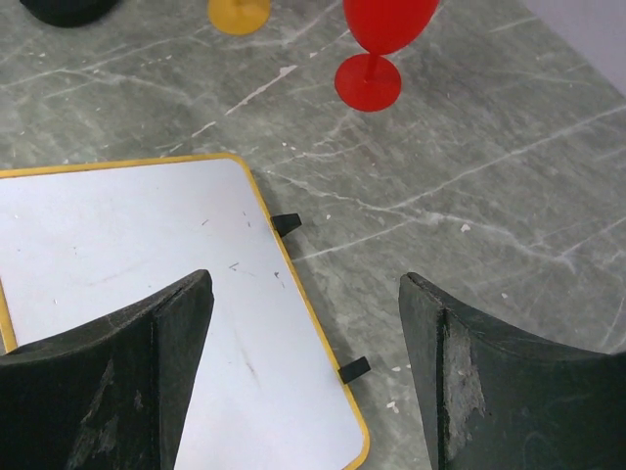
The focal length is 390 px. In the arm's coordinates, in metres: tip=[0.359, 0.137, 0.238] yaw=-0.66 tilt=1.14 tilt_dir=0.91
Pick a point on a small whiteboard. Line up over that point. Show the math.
Small whiteboard: pixel (101, 235)
Spot straight below the gripper: (314, 308)
Offset right in the image ≈ -0.157 m
Offset up in the image ≈ 0.045 m
Image right, in the arm's axes = (cos(yaw), sin(yaw)) = (cos(-0.66), sin(-0.66)) = (0.790, -0.613)
Image up, in the arm's axes = (-sin(yaw), cos(yaw)) = (0.613, 0.790)
Move = offset right × image right + offset up × image up = -0.157 × (0.790, -0.613) + 0.045 × (0.613, 0.790) = (-0.096, 0.132) m
Goal = tip + move = (0.359, 0.137) + (-0.096, 0.132) = (0.263, 0.269) m
Distance to move = √((-0.096)² + 0.132²) = 0.163 m
Already lined up (within 0.02 m)? 0.163 ≥ 0.02, so no
